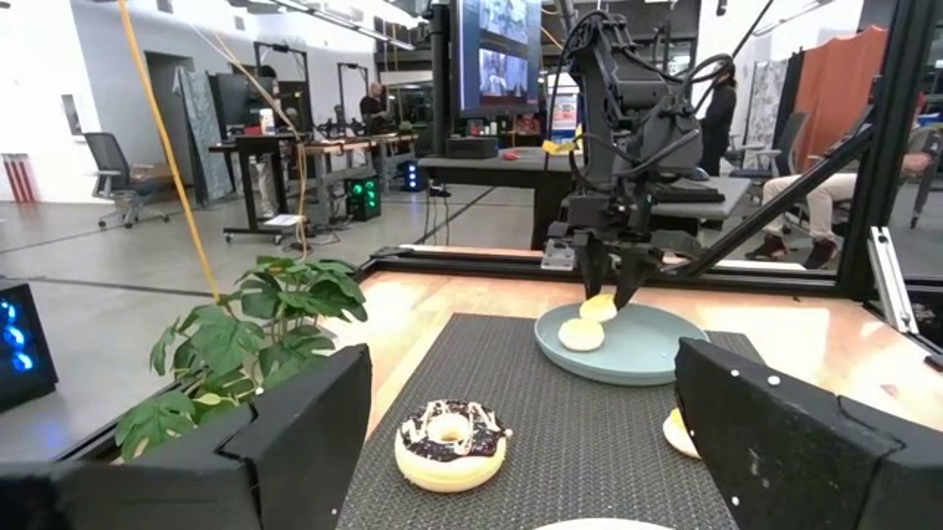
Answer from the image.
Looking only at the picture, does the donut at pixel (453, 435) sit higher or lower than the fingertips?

lower

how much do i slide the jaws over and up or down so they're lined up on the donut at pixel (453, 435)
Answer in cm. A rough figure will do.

3 cm to the left / 18 cm down

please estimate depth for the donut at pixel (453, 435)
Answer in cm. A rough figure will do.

35 cm

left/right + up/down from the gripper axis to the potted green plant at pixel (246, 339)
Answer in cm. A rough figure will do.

18 cm to the left / 12 cm down

